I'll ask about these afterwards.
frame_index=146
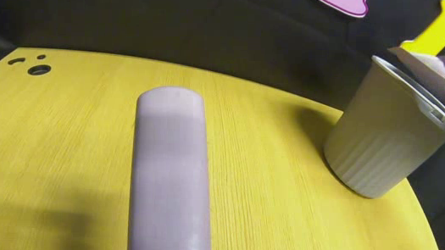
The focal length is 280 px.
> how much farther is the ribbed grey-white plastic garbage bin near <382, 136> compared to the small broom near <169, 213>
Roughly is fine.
0.31 m
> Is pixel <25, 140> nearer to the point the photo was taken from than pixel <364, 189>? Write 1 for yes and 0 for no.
1
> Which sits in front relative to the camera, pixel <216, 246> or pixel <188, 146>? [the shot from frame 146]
Pixel <188, 146>
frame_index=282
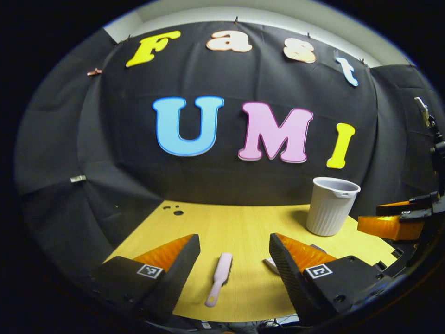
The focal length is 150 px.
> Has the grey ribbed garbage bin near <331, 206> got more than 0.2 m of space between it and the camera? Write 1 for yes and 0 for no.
1
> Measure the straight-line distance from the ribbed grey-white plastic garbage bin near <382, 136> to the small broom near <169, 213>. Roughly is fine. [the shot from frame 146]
0.43 m
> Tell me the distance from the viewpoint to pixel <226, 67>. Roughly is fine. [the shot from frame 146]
0.68 m
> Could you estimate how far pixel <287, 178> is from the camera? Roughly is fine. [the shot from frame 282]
0.74 m
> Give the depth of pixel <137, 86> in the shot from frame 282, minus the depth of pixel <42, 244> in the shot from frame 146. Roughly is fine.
0.36 m
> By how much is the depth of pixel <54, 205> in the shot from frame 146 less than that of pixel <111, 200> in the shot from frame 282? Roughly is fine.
0.44 m
